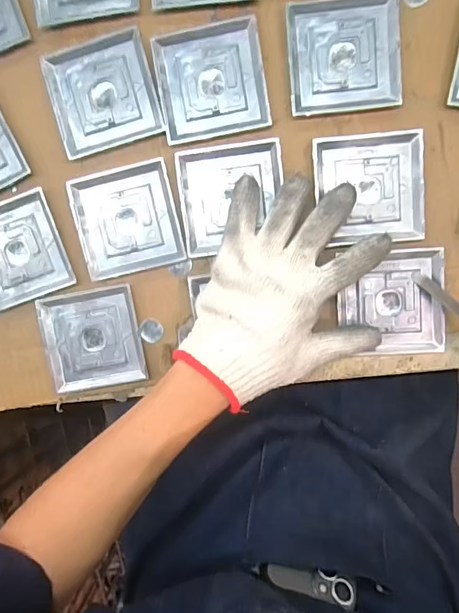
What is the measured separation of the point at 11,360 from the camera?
15.77 inches

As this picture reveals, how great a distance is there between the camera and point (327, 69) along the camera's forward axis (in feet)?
1.15

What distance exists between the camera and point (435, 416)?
1.358ft

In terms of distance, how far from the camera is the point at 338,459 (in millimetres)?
418

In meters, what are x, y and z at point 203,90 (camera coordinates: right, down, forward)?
(-0.023, -0.185, 0.358)

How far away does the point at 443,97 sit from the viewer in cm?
34.5

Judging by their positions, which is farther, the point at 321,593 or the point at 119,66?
the point at 119,66

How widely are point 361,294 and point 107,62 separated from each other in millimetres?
300

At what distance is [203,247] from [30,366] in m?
0.20

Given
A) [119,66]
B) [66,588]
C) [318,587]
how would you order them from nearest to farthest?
[66,588]
[318,587]
[119,66]

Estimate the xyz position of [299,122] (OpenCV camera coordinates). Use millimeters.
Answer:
(60, -158, 359)

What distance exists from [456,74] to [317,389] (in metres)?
0.31

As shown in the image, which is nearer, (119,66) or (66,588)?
(66,588)

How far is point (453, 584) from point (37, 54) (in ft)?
1.99

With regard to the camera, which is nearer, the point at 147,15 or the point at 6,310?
the point at 147,15

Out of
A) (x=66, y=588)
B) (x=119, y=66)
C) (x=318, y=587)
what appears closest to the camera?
(x=66, y=588)

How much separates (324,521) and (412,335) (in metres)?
0.18

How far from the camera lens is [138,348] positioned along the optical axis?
1.263 feet

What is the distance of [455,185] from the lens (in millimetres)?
355

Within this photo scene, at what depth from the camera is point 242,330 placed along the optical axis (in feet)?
1.05

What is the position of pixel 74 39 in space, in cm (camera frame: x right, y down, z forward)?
(-13.6, -23.3, 36.4)

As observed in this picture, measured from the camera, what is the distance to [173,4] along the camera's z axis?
1.160 feet

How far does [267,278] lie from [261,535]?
0.22 m
